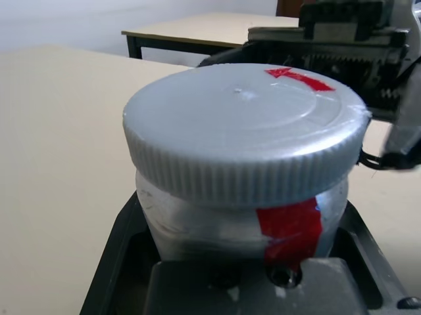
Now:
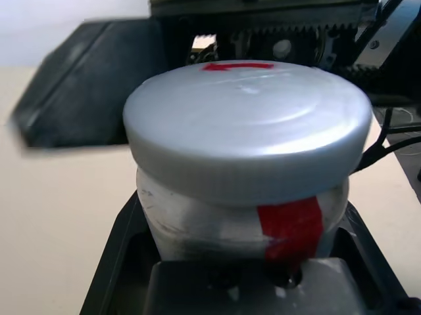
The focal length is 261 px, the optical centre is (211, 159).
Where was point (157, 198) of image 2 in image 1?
on the gripper
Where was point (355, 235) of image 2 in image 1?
on the gripper
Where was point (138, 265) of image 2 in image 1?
on the gripper
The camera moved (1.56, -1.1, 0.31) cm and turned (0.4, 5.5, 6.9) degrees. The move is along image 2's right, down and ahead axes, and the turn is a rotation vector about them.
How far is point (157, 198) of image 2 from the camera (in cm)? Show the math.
In image 1: it moves with the camera, so can't triangulate
Depth: about 6.7 cm
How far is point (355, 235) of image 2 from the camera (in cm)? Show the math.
In image 1: it moves with the camera, so can't triangulate
Depth: about 7.7 cm
